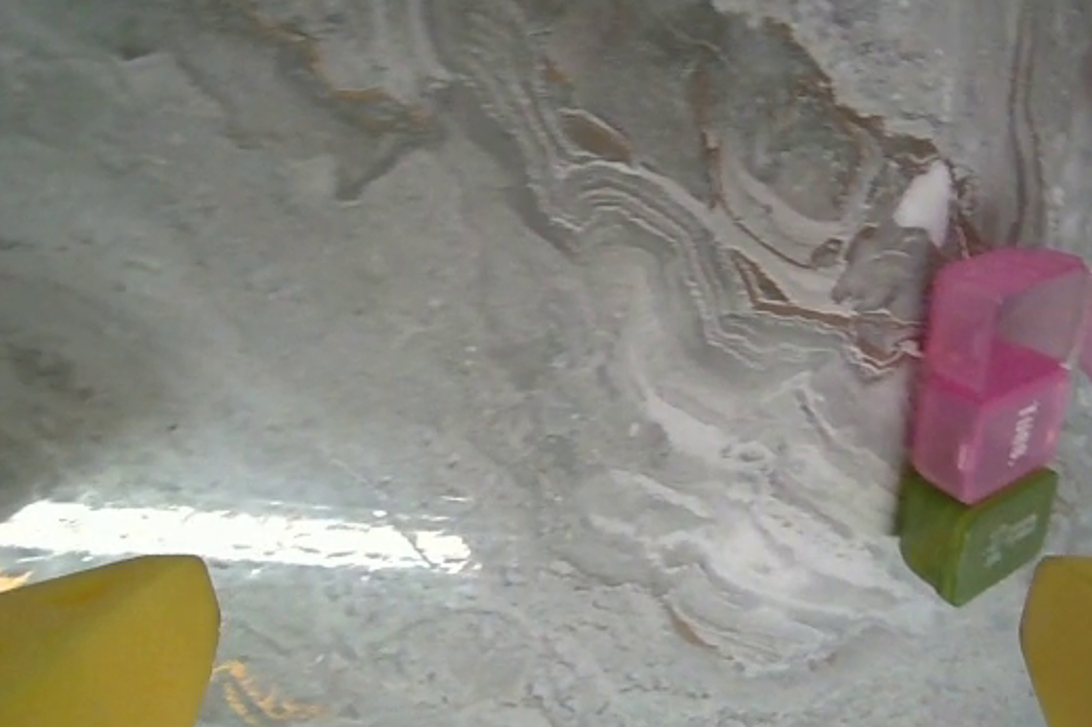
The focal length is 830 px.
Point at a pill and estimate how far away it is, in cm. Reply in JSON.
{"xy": [927, 202], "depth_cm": 19.2}
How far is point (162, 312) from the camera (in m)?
0.108
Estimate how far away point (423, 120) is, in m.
0.120
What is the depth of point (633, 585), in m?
0.174
